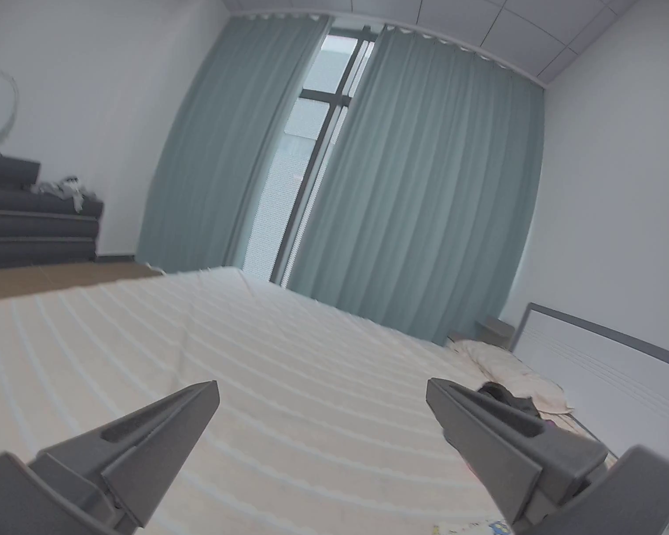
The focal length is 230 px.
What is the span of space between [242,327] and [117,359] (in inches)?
15.96

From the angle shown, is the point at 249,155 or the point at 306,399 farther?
the point at 249,155

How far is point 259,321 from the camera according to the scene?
80.9cm

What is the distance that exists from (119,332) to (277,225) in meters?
1.48

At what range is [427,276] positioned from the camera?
63.05 inches

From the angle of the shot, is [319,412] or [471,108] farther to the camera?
[471,108]

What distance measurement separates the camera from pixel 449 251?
1586mm

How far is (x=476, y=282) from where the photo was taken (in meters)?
1.61

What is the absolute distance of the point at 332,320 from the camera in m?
1.13

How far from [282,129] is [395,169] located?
959mm

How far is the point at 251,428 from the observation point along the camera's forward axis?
1.118 ft

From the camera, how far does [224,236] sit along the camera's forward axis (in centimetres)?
174.4

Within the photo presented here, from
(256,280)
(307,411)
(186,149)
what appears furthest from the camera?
(186,149)

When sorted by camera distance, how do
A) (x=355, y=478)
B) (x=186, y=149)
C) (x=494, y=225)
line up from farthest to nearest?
(x=186, y=149)
(x=494, y=225)
(x=355, y=478)

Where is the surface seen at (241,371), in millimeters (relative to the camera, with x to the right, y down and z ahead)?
(-222, 252, 492)

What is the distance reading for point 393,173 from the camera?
1579 mm

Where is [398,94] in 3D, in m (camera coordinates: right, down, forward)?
(0.521, -1.368, 1.529)

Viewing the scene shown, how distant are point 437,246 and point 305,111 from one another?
5.085 ft

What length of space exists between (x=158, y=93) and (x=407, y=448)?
2.84 meters

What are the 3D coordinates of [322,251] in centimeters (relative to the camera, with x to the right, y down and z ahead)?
(-8.9, -11.9, 168.0)

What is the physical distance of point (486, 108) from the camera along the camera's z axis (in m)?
1.47

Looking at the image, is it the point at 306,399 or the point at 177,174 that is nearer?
the point at 306,399

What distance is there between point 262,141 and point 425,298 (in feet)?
5.81
